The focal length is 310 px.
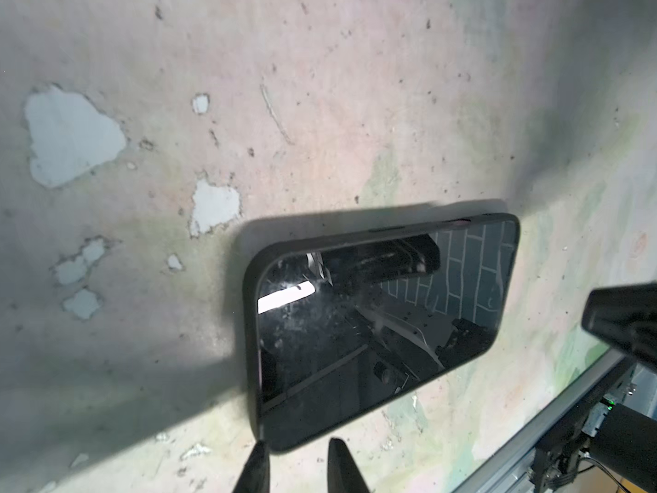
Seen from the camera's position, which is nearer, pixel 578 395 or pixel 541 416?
pixel 541 416

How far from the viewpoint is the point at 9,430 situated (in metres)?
0.07

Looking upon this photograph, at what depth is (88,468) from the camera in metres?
0.08

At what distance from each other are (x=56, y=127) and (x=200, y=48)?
3.8cm

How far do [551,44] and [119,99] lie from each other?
0.19 meters

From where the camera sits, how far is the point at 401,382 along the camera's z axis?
129mm

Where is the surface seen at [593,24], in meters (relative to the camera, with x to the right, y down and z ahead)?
(0.131, -0.103, 0.182)

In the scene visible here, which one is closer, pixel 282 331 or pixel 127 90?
pixel 127 90

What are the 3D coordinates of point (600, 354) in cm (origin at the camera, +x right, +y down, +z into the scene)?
(28.0, 10.7, 34.5)

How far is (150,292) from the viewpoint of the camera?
0.08 meters

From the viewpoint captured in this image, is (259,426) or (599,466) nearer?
(259,426)

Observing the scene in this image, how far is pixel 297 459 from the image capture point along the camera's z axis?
128 mm

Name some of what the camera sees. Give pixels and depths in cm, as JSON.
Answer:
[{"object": "table", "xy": [298, 93], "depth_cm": 9.7}, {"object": "case", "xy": [250, 308], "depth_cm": 9.5}]

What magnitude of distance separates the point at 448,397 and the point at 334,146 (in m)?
0.16

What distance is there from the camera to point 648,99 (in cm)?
24.5

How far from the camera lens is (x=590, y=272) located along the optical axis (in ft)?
0.88

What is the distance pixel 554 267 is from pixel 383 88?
0.615ft

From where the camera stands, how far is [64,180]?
2.65 inches
